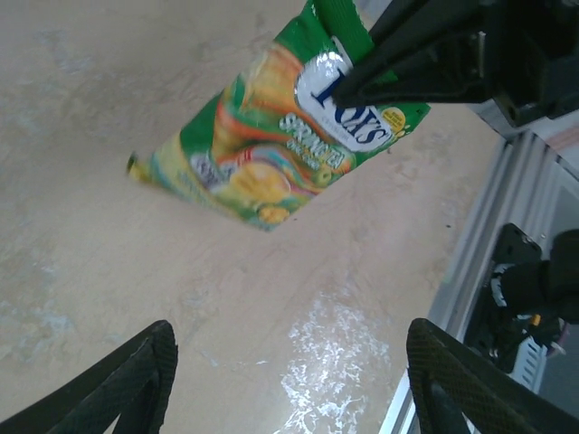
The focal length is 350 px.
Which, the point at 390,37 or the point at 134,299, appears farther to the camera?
the point at 134,299

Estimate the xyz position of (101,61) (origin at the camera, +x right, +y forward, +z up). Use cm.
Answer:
(-19.3, 36.6, 16.1)

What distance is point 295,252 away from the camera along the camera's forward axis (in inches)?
14.83

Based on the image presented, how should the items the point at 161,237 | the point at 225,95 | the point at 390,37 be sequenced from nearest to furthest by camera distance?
the point at 390,37, the point at 225,95, the point at 161,237

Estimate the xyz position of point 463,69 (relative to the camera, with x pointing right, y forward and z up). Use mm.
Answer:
(87, 171, 71)

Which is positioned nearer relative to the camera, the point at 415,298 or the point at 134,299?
the point at 134,299

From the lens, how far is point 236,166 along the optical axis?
210 millimetres

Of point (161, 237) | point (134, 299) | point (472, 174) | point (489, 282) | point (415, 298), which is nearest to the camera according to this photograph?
point (134, 299)

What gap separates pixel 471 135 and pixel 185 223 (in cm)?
45.5

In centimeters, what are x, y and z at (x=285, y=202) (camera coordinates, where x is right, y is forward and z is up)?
(0.0, 24.5, 0.8)

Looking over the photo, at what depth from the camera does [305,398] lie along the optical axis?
1.095 feet

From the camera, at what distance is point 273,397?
324 millimetres

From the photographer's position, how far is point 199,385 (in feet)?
1.002

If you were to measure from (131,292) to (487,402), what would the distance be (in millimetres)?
304

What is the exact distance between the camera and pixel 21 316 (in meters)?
0.276

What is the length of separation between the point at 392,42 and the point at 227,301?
0.261 metres

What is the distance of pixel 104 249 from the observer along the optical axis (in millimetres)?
312

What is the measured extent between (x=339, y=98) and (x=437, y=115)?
1.344ft

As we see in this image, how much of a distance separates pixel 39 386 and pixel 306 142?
272 mm

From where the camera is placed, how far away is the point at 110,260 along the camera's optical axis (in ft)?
1.021

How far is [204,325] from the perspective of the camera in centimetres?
32.2

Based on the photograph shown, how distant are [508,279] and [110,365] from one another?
482mm
